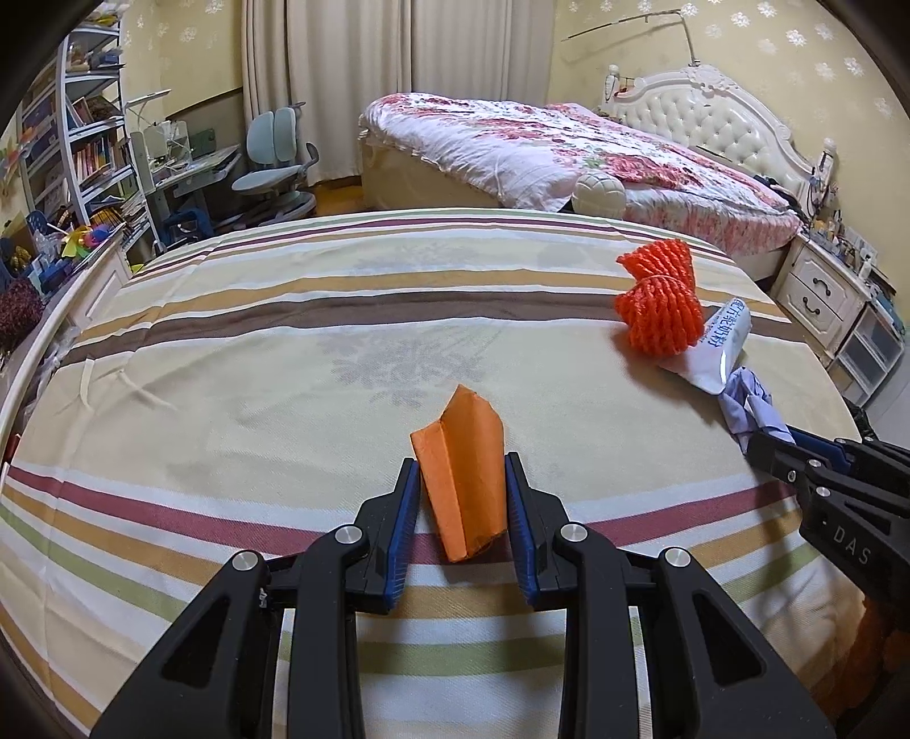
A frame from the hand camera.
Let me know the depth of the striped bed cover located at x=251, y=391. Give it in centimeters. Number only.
15.9
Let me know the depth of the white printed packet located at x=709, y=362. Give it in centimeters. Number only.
15.8
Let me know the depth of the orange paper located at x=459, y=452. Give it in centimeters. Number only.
11.1
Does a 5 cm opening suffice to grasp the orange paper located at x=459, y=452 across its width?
Yep
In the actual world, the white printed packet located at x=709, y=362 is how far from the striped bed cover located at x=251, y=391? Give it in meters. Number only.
0.248
